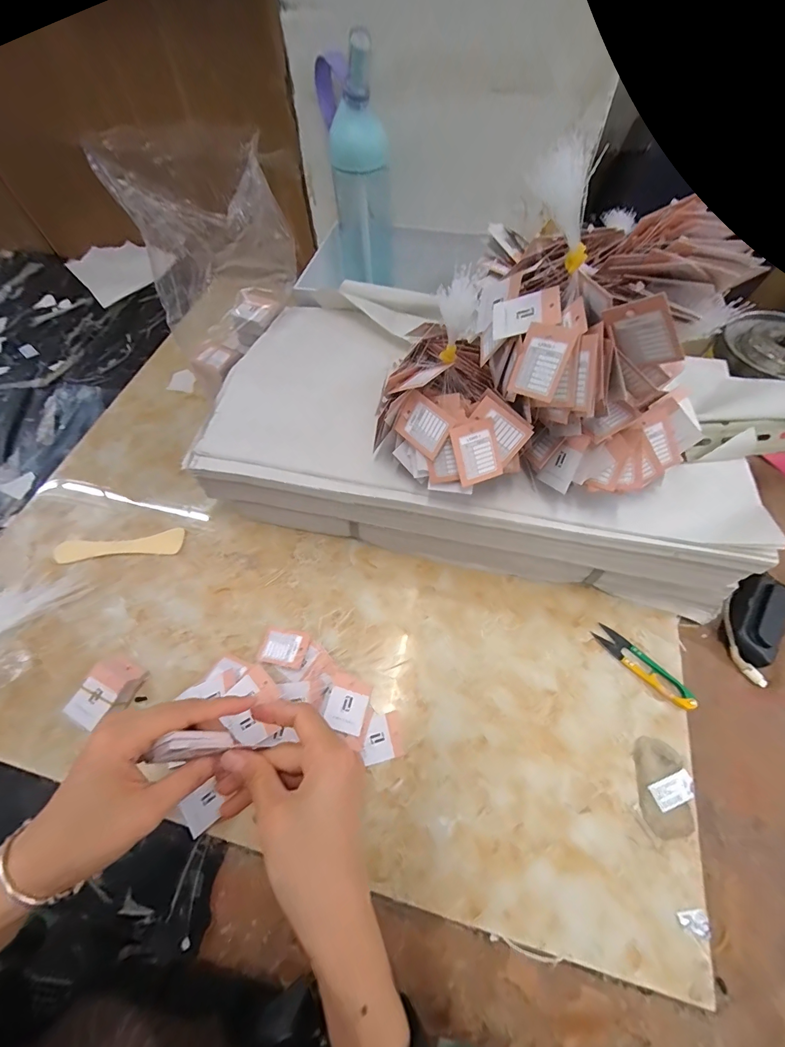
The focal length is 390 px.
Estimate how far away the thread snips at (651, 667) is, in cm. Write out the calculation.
Endpoints: (593, 632), (693, 710)
Real span ~ 12.7 cm
Span in the image = sqrt((693 - 593)**2 + (710 - 632)**2) = 127 px
Depth = focal length * real span / span in the image = 390 * 12.7 / 127 = 39.0 cm
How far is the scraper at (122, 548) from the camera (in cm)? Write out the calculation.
Endpoints: (53, 556), (184, 540)
Real span ~ 16.2 cm
Span in the image = sqrt((184 - 53)**2 + (556 - 540)**2) = 132 px
Depth = focal length * real span / span in the image = 390 * 16.2 / 132 = 47.9 cm
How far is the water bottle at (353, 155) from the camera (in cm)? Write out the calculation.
Endpoints: (350, 30), (388, 285)
Real span ~ 36.3 cm
Span in the image = sqrt((388 - 350)**2 + (285 - 30)**2) = 258 px
Depth = focal length * real span / span in the image = 390 * 36.3 / 258 = 54.9 cm
